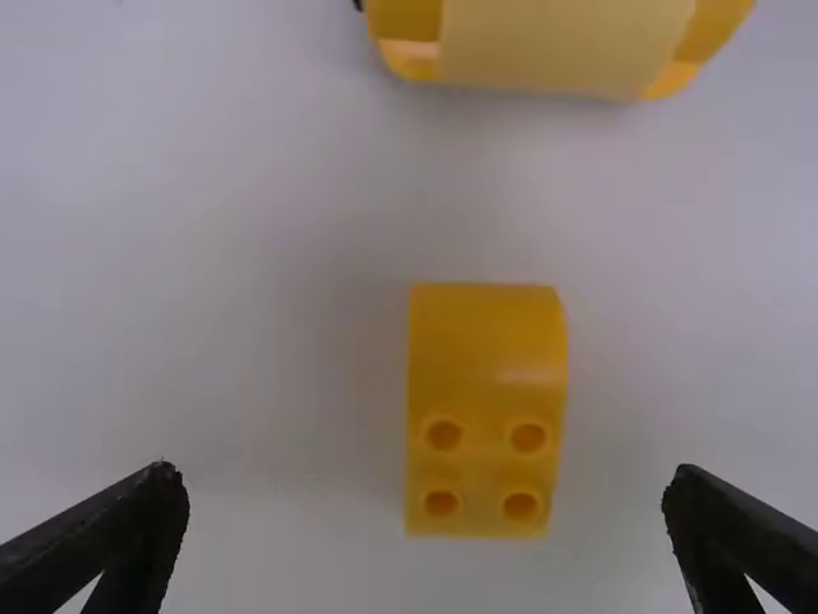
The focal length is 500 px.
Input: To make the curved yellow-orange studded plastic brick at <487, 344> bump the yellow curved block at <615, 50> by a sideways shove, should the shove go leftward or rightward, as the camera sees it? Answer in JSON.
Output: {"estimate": "rightward"}
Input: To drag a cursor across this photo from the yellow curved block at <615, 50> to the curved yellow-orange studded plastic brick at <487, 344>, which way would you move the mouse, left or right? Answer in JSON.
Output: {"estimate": "left"}
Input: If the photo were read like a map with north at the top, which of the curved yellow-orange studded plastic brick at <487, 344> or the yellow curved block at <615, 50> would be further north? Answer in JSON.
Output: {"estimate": "the yellow curved block"}
